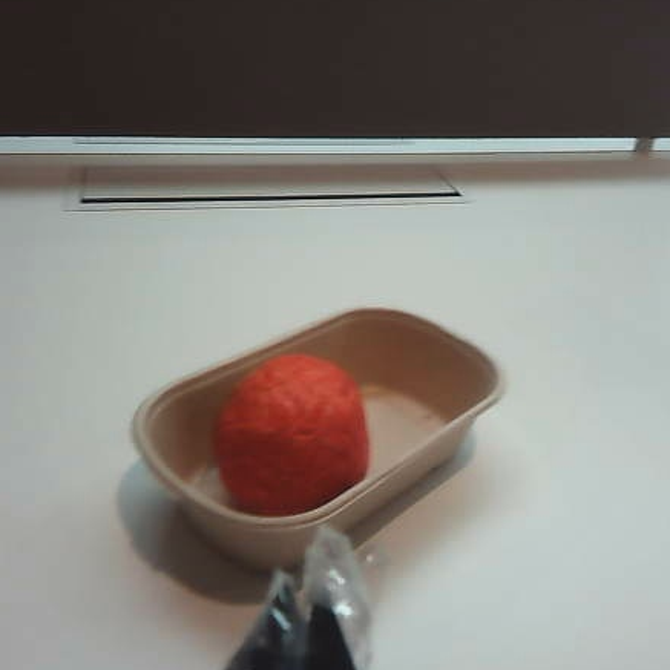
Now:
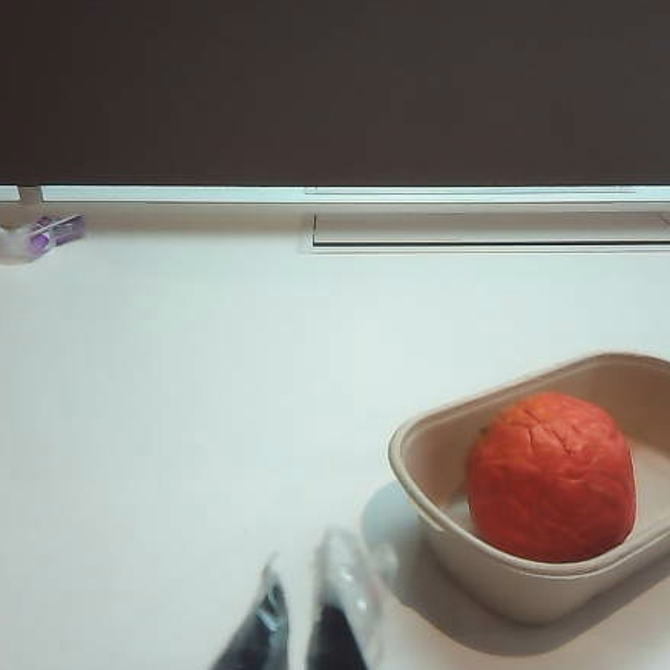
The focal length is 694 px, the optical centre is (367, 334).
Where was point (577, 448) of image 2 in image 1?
[308, 407]
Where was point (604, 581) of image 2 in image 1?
[337, 525]
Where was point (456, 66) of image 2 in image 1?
[226, 12]
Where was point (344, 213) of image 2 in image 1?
[119, 166]
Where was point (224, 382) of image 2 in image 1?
out of view
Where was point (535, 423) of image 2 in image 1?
[272, 387]
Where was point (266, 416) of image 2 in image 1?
[16, 393]
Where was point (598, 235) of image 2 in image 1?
[376, 188]
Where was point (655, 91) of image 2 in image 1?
[423, 46]
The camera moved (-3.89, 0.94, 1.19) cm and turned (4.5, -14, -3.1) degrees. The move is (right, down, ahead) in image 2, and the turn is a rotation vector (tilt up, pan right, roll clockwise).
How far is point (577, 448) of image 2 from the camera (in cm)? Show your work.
In image 1: (308, 407)
Lens distortion: small
Without the rotation = (308, 407) rotated by (-4.5, 14, 3.1) degrees = (473, 465)
Shift in x = 473 - 577 = -104 px
Pixels from centre = 473 - 367 = 106 px
Depth = (focal length * move right - pixels from centre * move ahead) / shift = (694 * (-3.89) - 106 * 1.19) / (-104) = (-2699.66 - 126.14) / (-104) = -2825.8 / (-104) = 27.2 cm
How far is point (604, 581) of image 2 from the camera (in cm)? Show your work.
In image 1: (337, 525)
Lens distortion: small
Without the rotation = (337, 525) rotated by (-4.5, 14, 3.1) degrees = (498, 592)
Shift in x = 498 - 604 = -106 px
Pixels from centre = 498 - 367 = 131 px
Depth = (focal length * move right - pixels from centre * move ahead) / shift = (694 * (-3.89) - 131 * 1.19) / (-106) = (-2699.66 - 155.89) / (-106) = -2855.55 / (-106) = 26.9 cm
